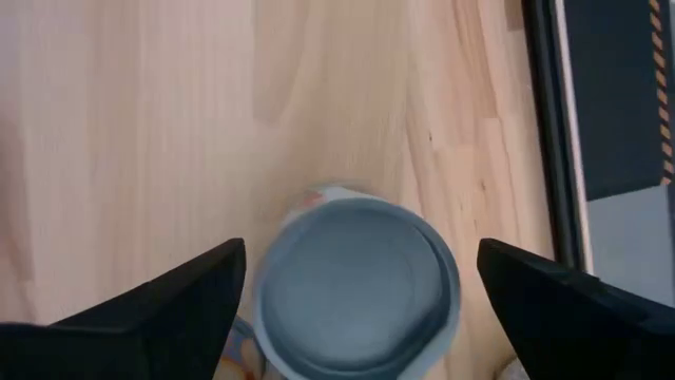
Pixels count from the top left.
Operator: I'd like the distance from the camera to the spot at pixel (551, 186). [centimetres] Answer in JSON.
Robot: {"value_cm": 34.4}
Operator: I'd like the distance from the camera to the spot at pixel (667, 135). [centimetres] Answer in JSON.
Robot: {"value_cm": 121.5}
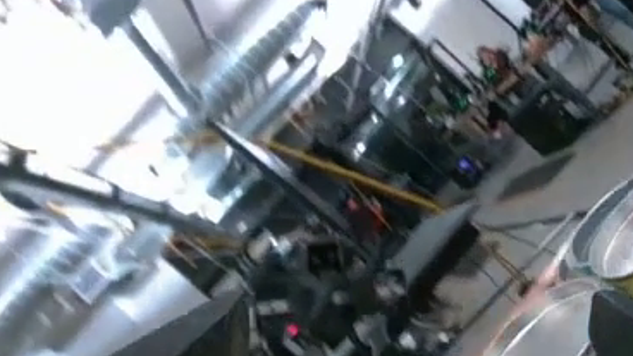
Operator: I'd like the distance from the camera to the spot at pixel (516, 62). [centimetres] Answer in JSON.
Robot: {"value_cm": 497.9}
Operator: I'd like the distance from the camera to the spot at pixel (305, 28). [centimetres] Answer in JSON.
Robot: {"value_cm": 533.5}
